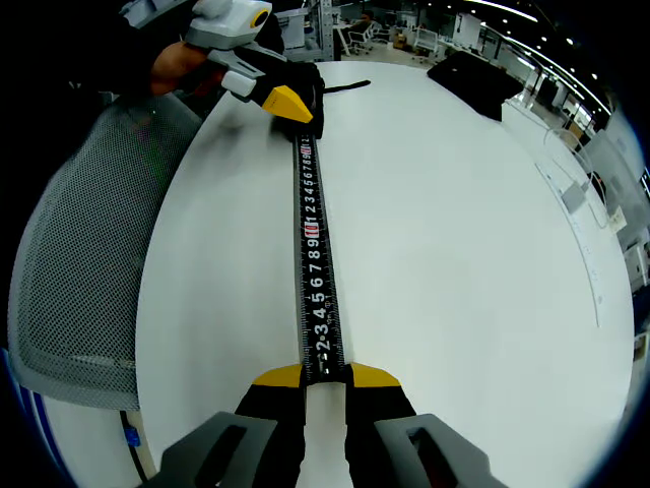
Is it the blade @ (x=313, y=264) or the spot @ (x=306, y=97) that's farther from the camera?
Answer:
The spot @ (x=306, y=97)
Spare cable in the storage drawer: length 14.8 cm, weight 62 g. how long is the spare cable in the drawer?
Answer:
The spare cable is 14.8 cm long.
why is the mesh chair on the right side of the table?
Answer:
It's on the left side.
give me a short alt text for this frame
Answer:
Gripper holding a numbered tape over a tabletop
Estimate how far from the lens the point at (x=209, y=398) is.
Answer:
116 millimeters
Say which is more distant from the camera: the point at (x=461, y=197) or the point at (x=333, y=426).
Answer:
The point at (x=461, y=197)
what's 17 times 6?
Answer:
102
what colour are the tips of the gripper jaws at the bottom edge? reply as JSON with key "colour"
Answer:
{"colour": "yellow"}
